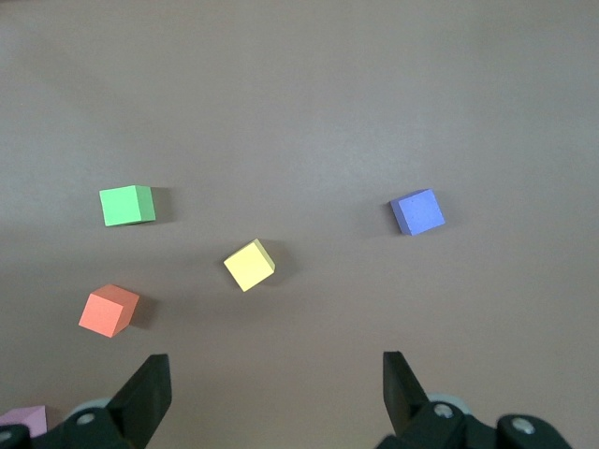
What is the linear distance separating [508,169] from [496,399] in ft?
1.40

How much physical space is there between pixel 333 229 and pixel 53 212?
1.656ft

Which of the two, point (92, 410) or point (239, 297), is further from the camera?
point (239, 297)

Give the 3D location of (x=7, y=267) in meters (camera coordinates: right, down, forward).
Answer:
(-0.539, 0.077, 0.656)

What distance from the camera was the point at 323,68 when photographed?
62.4cm

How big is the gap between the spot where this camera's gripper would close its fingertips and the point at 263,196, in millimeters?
495

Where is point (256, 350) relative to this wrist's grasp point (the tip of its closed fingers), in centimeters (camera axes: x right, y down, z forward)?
(-7.2, 16.9, 50.2)

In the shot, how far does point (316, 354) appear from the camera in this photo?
66.6 cm

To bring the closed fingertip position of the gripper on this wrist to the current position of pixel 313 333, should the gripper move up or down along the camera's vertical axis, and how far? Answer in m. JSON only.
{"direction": "down", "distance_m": 0.137}

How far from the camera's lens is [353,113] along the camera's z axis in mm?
630

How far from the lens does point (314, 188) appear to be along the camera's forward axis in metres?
0.64

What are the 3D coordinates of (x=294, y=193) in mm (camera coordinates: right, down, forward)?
(-13, -58, 642)

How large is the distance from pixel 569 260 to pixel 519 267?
9.0cm

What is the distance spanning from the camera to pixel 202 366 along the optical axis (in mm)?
669

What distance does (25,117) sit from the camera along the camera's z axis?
63.3cm

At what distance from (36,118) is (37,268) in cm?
27.0

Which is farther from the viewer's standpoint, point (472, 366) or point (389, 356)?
point (472, 366)

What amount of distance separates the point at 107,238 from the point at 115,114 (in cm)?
22.0

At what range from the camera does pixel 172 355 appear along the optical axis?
2.191 ft

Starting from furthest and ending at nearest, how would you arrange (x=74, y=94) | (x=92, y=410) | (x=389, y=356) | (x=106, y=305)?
(x=74, y=94), (x=106, y=305), (x=389, y=356), (x=92, y=410)

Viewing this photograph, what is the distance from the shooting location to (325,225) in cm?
64.6

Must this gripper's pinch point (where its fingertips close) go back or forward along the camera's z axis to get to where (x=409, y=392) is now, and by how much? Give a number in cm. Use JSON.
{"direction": "back", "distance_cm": 4.8}

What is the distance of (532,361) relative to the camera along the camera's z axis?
665 millimetres

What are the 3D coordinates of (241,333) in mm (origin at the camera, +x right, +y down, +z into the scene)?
(-112, 197, 664)

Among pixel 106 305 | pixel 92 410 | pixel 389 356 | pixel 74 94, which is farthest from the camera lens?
pixel 74 94

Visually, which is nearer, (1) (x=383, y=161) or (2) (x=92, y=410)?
(2) (x=92, y=410)

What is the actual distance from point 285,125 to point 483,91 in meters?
0.35
